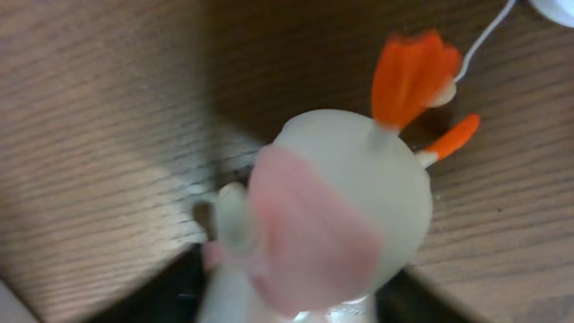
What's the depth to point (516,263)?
4.7 inches

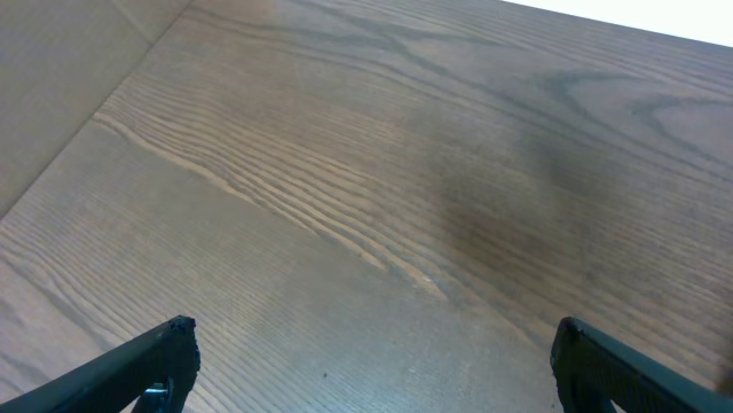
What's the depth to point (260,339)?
13.2 inches

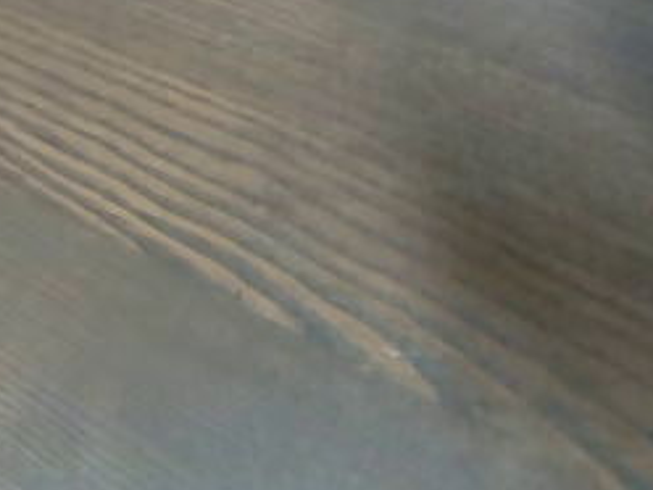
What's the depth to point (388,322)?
13.4 inches

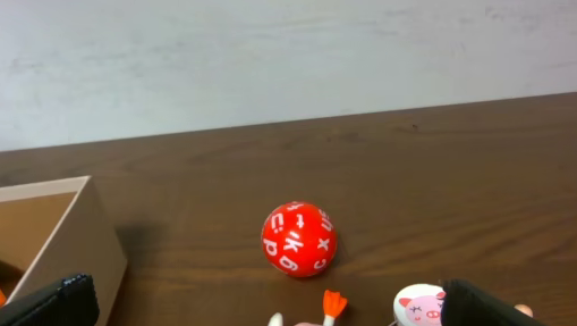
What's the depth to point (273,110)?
23.9 inches

